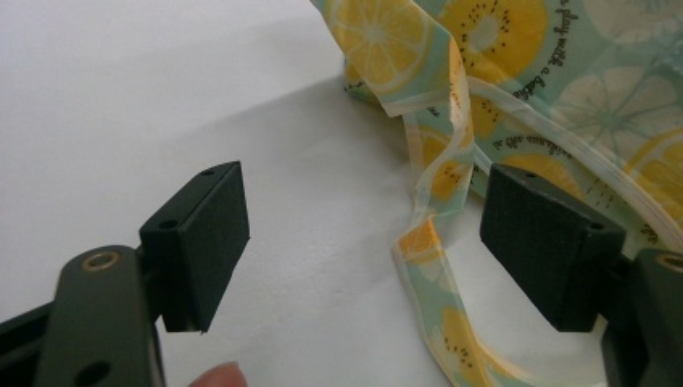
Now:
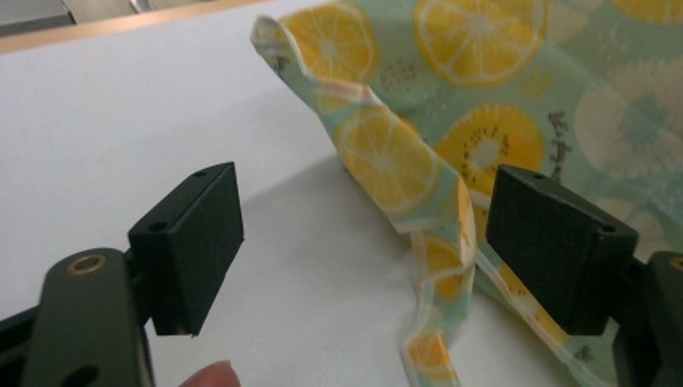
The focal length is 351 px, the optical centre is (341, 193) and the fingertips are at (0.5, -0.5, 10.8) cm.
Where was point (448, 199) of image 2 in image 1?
[440, 70]
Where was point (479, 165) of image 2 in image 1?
[477, 48]
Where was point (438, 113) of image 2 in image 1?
out of view
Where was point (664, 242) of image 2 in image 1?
[676, 107]
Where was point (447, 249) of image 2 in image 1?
[442, 142]
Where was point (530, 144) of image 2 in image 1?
[532, 16]
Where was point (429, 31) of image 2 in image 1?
out of view
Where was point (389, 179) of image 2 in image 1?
[379, 52]
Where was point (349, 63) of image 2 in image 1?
out of view
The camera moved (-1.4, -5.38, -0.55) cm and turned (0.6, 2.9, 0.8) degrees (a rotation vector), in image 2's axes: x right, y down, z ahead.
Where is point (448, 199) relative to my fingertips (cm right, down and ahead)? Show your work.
Same point in image 1: (440, 70)
Lens distortion: small
Corrected for the turn = (440, 70) rotated by (-0.6, -2.9, -0.8) degrees = (419, 74)
Parallax in y = 74 - 199 = -125 px
Pixels from centre = 74 - 193 = -119 px
Depth = (focal length * move down - pixels from centre * move ahead) / parallax = (351 * (-5.38) - (-119) * (-0.55)) / (-125) = (-1888.38 - 65.45) / (-125) = -1953.83 / (-125) = 15.6 cm
Right of the camera = (x - centre x) * depth / focal length = (448 - 341) * 15.6 / 351 = 4.8 cm
Down from the camera = (y - centre y) * depth / focal length = (199 - 193) * 15.6 / 351 = 0.3 cm
Offset = (right, down, depth) - fingertips = (4.8, 0.3, 15.6) - (0.5, -0.5, 10.8) = (4.3, 0.8, 4.8) cm
Between the fingers? no
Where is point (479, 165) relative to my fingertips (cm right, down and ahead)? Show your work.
Same point in image 1: (477, 48)
Lens distortion: small
Corrected for the turn = (477, 48) rotated by (-0.6, -2.9, -0.8) degrees = (454, 53)
Parallax in y = 53 - 165 = -112 px
Pixels from centre = 53 - 193 = -140 px
Depth = (focal length * move down - pixels from centre * move ahead) / parallax = (351 * (-5.38) - (-140) * (-0.55)) / (-112) = (-1888.38 - 77) / (-112) = -1965.38 / (-112) = 17.5 cm
Right of the camera = (x - centre x) * depth / focal length = (479 - 341) * 17.5 / 351 = 6.9 cm
Down from the camera = (y - centre y) * depth / focal length = (165 - 193) * 17.5 / 351 = -1.4 cm
Offset = (right, down, depth) - fingertips = (6.9, -1.4, 17.5) - (0.5, -0.5, 10.8) = (6.4, -0.9, 6.7) cm
Between the fingers? no
